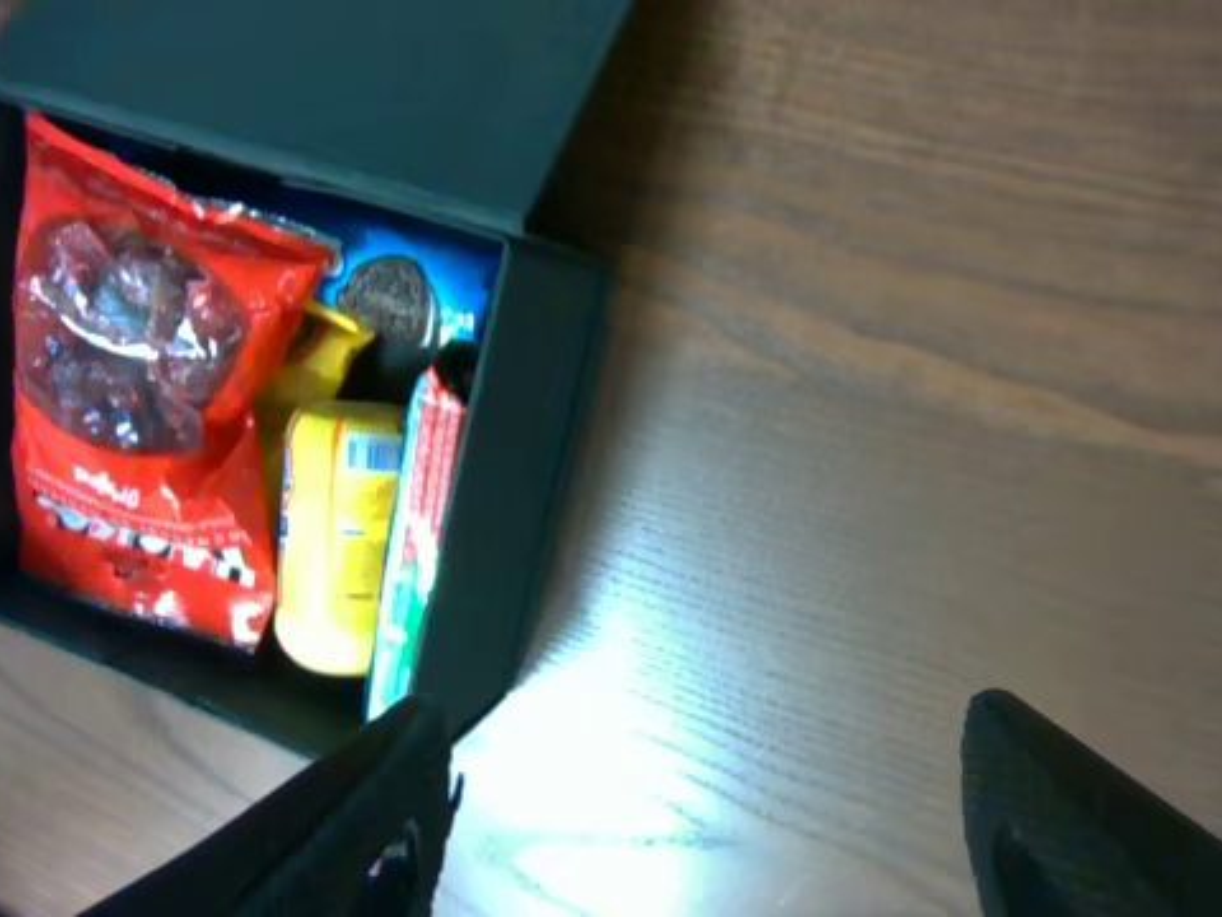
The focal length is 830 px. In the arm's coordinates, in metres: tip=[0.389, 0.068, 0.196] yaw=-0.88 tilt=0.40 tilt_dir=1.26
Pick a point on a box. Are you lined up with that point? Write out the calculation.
Box: at (393, 103)
Going straight down, the gripper lands at: (827, 498)
Gap right in the image ≈ -0.123 m
Gap up in the image ≈ 0.124 m
Image right, in the arm's axes = (cos(yaw), sin(yaw)) = (cos(-0.88), sin(-0.88)) = (0.637, -0.771)
Image up, in the arm's axes = (-sin(yaw), cos(yaw)) = (0.771, 0.637)
Move = gap right × image right + gap up × image up = -0.123 × (0.637, -0.771) + 0.124 × (0.771, 0.637) = (0.017, 0.174) m
New position = tip + move = (0.389, 0.068) + (0.017, 0.174) = (0.406, 0.242) m
Distance to move = √(0.017² + 0.174²) = 0.175 m
Lined up (within 0.02 m)? 0.175 ≥ 0.02, so no
